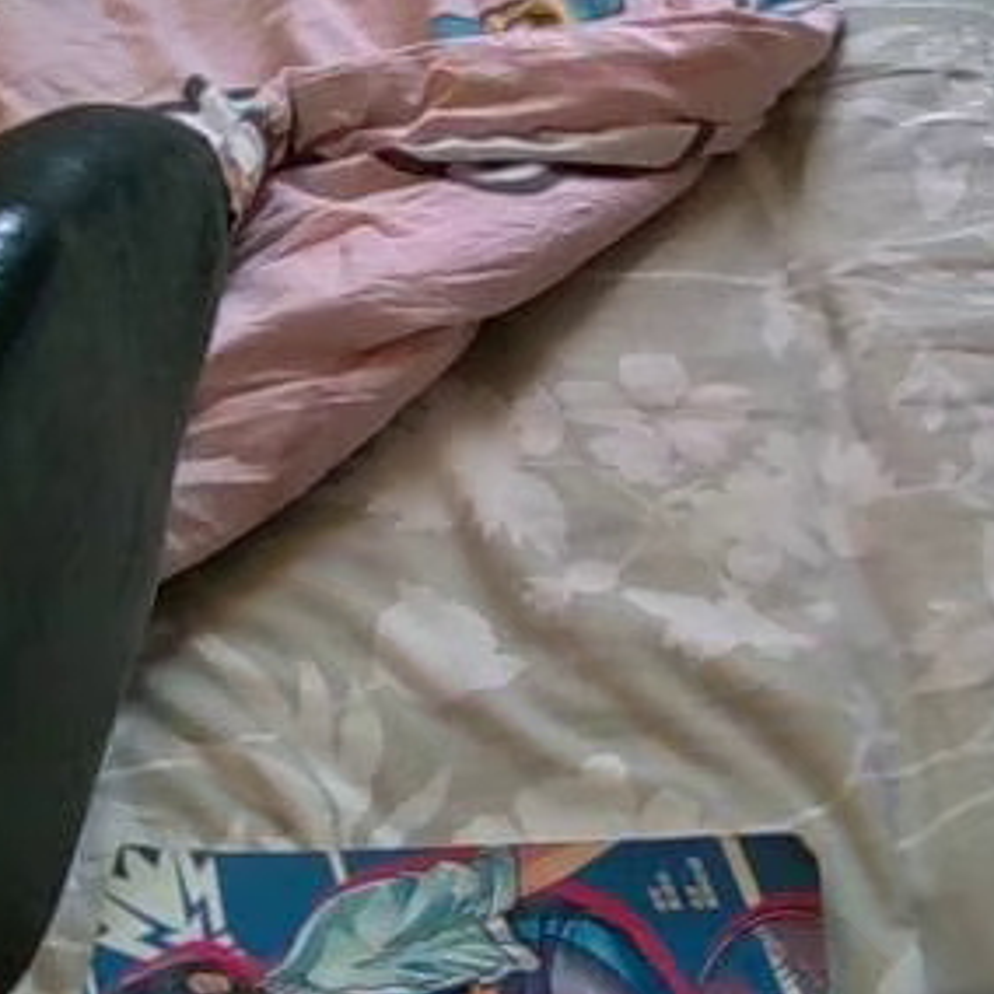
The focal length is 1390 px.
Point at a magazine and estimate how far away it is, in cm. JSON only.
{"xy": [474, 929], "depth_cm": 28.9}
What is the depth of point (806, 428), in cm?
40.7
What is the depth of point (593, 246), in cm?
43.9
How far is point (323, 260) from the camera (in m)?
0.396
